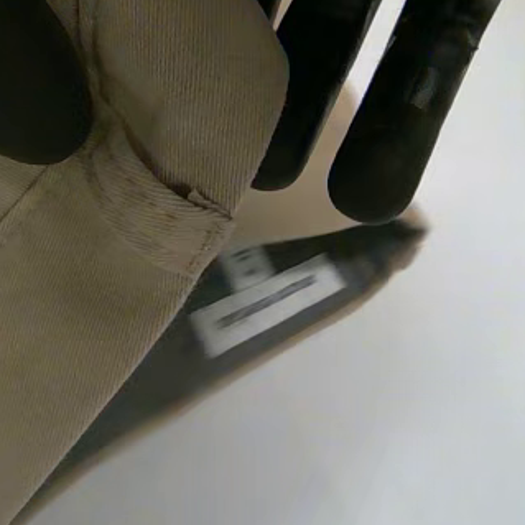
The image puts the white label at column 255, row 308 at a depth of 246 millimeters.
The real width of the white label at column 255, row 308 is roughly 17 millimeters.
